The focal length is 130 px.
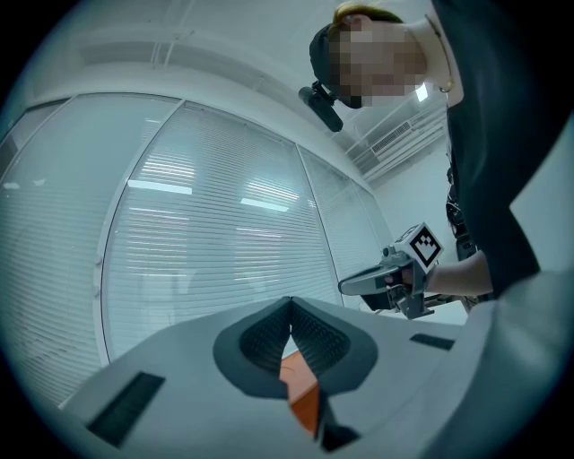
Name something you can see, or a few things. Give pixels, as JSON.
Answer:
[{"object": "orange container", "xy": [307, 404]}]

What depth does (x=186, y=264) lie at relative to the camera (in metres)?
0.400

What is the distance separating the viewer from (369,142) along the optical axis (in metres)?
2.228

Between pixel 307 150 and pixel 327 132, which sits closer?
pixel 307 150

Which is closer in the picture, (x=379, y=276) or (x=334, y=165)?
(x=379, y=276)

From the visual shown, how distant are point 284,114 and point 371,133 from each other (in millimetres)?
1775

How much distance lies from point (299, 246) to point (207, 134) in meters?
0.889

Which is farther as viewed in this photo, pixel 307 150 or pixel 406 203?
pixel 406 203

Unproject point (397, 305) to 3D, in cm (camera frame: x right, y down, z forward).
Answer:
(19.5, 13.6, 18.1)

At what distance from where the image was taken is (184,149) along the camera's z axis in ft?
1.766

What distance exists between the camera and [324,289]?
71.2cm

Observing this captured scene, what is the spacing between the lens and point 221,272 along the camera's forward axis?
0.465 meters

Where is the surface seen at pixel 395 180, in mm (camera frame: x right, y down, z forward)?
(2144, -949, 2173)

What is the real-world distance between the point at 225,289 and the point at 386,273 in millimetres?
493

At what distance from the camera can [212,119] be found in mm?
734

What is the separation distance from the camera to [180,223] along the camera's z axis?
435 mm

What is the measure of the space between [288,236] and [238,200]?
0.316 m

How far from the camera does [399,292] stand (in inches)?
7.14
